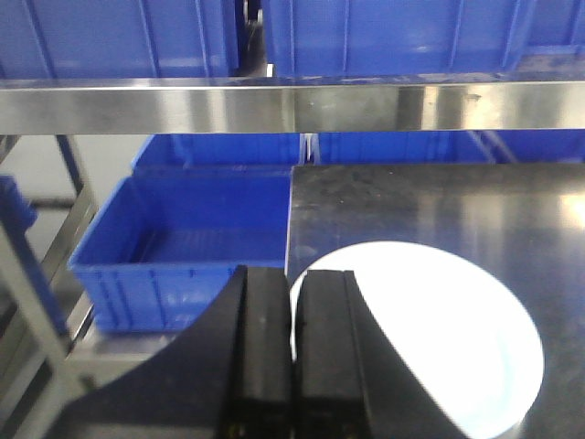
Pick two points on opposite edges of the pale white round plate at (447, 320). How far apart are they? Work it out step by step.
True size ≈ 17.2 cm
Opposite edges: (374, 242), (528, 407)
Apparent size = √((528 - 374)² + (407 - 242)²) = 226 px
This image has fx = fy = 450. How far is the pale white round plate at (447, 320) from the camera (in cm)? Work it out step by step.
Depth = focal length · true size / apparent size = 450 · 17.2 / 226 = 34.2 cm
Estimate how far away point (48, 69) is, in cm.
56.1
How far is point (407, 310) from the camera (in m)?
0.378
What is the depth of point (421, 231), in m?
0.459
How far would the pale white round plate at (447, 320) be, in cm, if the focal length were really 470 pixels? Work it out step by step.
Depth = focal length · true size / apparent size = 470 · 17.2 / 226 = 35.8 cm
